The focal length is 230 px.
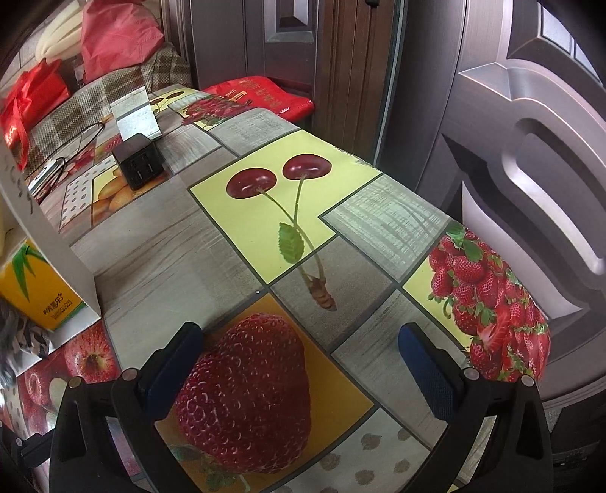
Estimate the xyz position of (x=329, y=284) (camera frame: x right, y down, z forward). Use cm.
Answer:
(1.5, 1.4, 12.0)

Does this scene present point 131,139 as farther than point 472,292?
Yes

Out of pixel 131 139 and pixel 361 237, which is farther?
pixel 131 139

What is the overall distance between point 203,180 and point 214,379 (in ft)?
0.506

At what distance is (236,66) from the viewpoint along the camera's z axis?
1.762 ft

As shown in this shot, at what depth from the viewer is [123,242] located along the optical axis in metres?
0.143

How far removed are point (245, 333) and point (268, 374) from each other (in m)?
0.023

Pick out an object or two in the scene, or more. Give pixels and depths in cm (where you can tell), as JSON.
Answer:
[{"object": "small mirror-like card", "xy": [136, 114]}, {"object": "checked sofa", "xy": [114, 83]}, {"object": "tissue pack", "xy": [38, 292]}, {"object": "table", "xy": [379, 220], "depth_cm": 14.2}, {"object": "dark door", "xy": [530, 152]}, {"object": "black charger cube", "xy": [138, 165], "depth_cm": 16.7}]

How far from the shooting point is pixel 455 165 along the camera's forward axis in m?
0.313

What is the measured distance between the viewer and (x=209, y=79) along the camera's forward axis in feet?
1.704

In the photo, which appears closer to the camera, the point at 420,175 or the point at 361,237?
the point at 361,237

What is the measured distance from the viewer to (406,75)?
268 mm

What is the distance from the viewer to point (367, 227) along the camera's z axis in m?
0.139

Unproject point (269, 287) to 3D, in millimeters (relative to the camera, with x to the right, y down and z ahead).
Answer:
(-16, 16, 121)

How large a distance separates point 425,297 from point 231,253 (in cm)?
11.3

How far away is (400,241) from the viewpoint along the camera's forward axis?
13.2 cm

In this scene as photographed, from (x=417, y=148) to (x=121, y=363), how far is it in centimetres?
47.6

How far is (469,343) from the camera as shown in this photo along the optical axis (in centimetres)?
9.6
